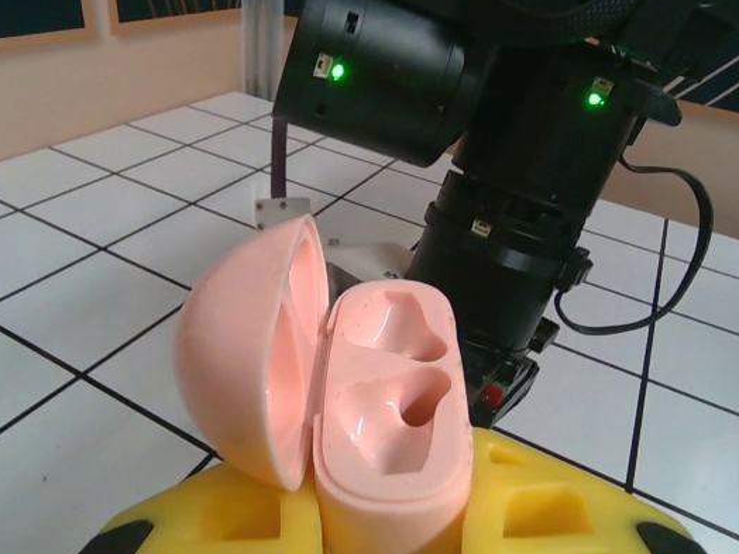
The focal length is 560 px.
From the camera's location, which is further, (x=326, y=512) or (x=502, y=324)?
(x=502, y=324)

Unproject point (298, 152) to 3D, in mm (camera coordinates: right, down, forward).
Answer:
(-82, -143, 641)

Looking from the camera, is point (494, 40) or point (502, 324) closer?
point (494, 40)

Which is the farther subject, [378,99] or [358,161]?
[358,161]

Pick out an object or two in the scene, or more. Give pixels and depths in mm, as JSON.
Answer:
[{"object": "open charging case", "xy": [385, 412], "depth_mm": 80}]

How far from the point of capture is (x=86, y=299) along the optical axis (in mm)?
386

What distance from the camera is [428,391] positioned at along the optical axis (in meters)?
0.082

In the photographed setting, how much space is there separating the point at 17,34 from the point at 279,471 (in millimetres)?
609

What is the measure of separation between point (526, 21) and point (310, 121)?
0.073 metres

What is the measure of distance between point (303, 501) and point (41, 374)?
319mm

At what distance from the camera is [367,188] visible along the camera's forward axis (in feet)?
1.908

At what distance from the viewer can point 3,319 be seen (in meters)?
0.361

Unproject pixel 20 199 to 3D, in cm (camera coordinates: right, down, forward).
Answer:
(-30.7, -6.8, 48.7)

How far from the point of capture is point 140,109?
672 millimetres

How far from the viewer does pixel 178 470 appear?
0.934ft

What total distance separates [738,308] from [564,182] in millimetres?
377

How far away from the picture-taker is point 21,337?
1.145ft

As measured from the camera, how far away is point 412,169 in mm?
634
